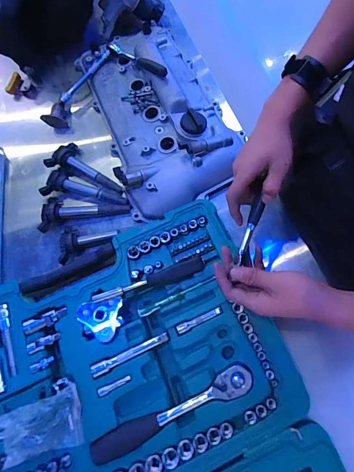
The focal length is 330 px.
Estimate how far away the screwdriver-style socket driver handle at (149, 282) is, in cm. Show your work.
Opposite edges: (90, 302), (202, 259)
True size ≈ 20.3 cm
Size in pixels = √((202 - 90)² + (302 - 259)²) = 120 px
Depth = focal length · true size / size in pixels = 330 · 20.3 / 120 = 55.8 cm
